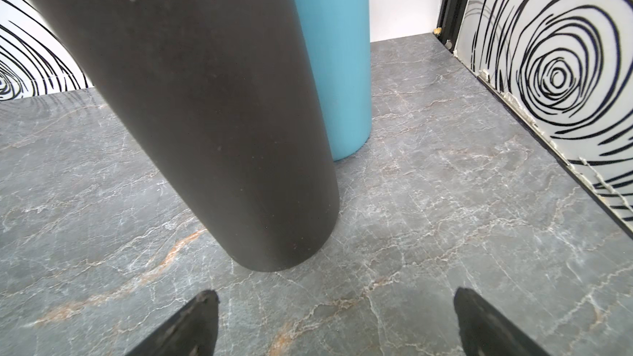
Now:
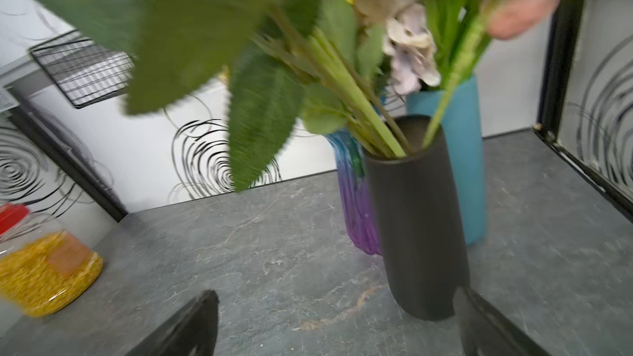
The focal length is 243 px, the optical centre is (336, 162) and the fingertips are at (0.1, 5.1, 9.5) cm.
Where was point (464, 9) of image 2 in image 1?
out of view
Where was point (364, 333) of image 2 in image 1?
[164, 307]
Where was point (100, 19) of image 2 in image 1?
out of view
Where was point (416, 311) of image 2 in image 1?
[255, 259]
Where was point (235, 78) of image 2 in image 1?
out of view
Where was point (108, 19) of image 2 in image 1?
out of view
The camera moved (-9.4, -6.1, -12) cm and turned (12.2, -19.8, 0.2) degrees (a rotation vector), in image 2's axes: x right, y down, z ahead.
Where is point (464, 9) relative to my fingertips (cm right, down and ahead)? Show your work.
In image 1: out of view, so can't triangulate
Depth ~ 18.4 cm
Right of the camera ~ 9.7 cm
Down from the camera ~ -10.8 cm
From the fingertips = (right, down, depth) - fingertips = (9.7, -10.8, 18.4) - (0.1, 5.1, 9.5) = (9.6, -15.9, 8.9) cm
Would the fingertips close on that exact spot? no
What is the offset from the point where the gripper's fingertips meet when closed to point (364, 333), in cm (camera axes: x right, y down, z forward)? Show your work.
In image 1: (164, 307)
Lens distortion: small
Without the rotation = (164, 307) rotated by (-12.2, 19.8, -0.2) degrees = (254, 355)
Disparity in x = 254 - 364 = -110 px
Pixels from centre = 254 - 336 = -82 px
Depth = (focal length * move right - pixels from centre * move ahead) / disparity = (243 * (-9.4) - (-82) * (-12)) / (-110) = (-2284.2 - 984) / (-110) = -3268.2 / (-110) = 29.7 cm
Right of the camera ~ 3.4 cm
Down from the camera ~ 19.5 cm
From the fingertips = (right, down, depth) - fingertips = (3.4, 19.5, 29.7) - (0.1, 5.1, 9.5) = (3.3, 14.4, 20.2) cm
Would the fingertips close on that exact spot? no
